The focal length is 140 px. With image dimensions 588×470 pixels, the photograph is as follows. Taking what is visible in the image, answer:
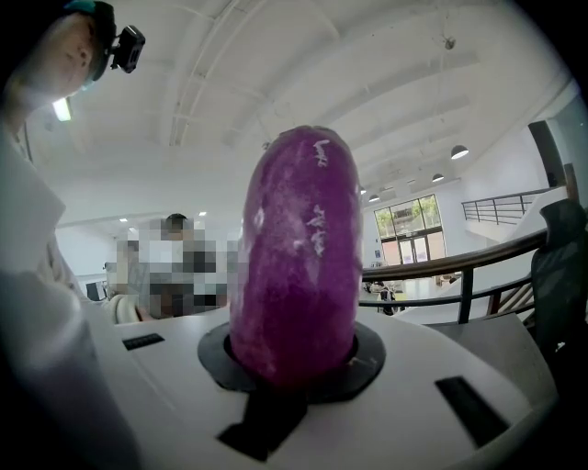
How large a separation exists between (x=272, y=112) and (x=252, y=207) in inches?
114.64

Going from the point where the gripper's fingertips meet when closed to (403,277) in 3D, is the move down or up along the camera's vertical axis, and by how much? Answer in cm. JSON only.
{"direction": "down", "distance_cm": 23.6}

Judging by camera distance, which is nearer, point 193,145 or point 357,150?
point 193,145

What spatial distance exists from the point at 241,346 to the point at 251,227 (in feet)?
0.195

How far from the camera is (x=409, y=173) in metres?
4.111

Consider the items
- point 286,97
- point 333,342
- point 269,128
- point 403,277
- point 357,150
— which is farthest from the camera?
point 357,150

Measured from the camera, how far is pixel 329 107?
2.208m

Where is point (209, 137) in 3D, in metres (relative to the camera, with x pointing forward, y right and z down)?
(2.162, -1.674, -1.745)

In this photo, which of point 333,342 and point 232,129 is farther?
point 232,129

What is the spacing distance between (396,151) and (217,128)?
495.3 cm

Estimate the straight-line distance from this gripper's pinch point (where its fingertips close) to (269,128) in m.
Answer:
3.132

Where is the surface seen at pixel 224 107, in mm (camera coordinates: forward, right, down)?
(1704, -1173, -1954)

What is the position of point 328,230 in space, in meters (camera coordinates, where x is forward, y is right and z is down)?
(0.056, 0.013, 0.001)

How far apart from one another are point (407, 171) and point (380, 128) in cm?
240.3

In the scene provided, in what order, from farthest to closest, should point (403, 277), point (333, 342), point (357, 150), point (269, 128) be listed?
point (357, 150) → point (269, 128) → point (403, 277) → point (333, 342)

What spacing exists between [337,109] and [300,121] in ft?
2.618

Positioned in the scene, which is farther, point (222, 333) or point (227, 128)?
point (227, 128)

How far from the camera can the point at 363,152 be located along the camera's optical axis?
3.724m

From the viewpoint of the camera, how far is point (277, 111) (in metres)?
2.101

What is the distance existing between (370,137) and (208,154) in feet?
13.327

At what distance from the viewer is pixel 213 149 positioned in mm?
2432

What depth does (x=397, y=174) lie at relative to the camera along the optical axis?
4359 mm

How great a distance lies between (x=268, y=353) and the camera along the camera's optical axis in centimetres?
4.9

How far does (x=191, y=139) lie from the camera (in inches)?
79.43

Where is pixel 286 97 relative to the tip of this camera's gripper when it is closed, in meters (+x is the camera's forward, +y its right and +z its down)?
(1.744, -0.167, -2.253)

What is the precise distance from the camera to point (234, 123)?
207.3cm

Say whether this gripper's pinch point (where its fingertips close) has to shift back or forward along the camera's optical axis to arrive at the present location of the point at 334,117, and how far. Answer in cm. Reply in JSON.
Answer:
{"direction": "forward", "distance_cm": 235.6}
